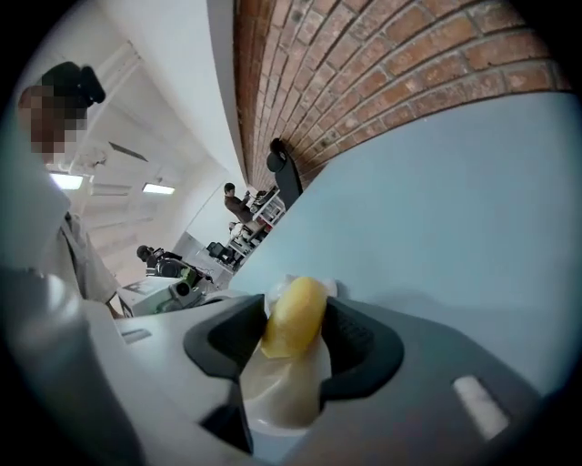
[request] Report the depth value at the spot at pixel column 330, row 183. Don't use digits.
[reply] Seventeen inches
[request] Let me know the depth of the spot at pixel column 313, row 112. Don't use digits.
[reply] Eighteen inches
[request] Pick the nearer of the spot at pixel column 365, row 271 and the background figures at column 238, row 202. Write "can't see it" for anything that's not in the picture.
[reply] The spot at pixel column 365, row 271
